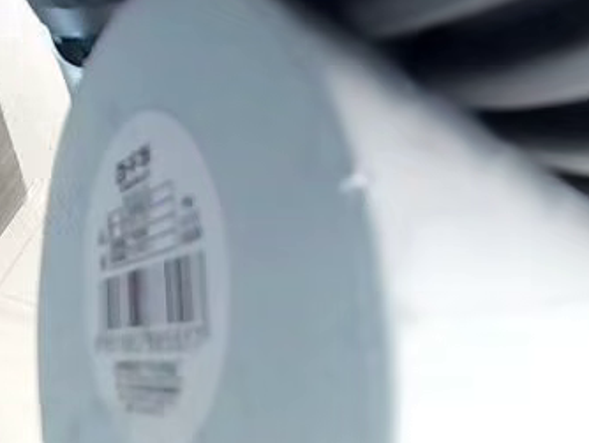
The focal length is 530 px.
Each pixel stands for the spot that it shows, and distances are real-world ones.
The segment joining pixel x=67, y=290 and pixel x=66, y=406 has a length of 0.8 in.
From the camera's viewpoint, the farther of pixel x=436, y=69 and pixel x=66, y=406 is pixel x=66, y=406.
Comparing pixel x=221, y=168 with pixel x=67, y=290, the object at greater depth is pixel x=67, y=290.
